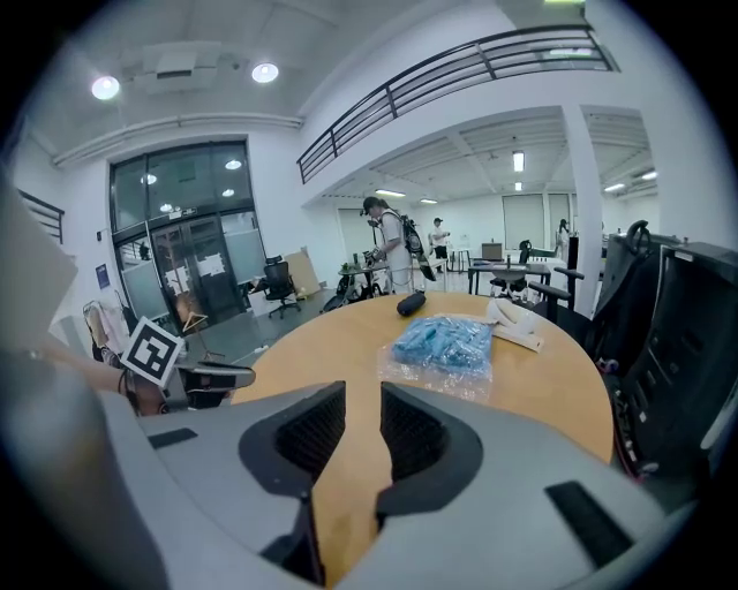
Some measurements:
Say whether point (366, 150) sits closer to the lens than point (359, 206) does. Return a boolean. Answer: true
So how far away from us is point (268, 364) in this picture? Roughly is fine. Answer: about 0.5 meters
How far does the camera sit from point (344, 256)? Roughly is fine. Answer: about 5.3 meters
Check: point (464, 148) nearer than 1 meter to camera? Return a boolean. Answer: false
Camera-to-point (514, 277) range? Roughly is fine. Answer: about 1.7 meters
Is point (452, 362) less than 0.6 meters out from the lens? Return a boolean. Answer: true
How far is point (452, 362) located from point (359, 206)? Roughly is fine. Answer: about 6.1 meters
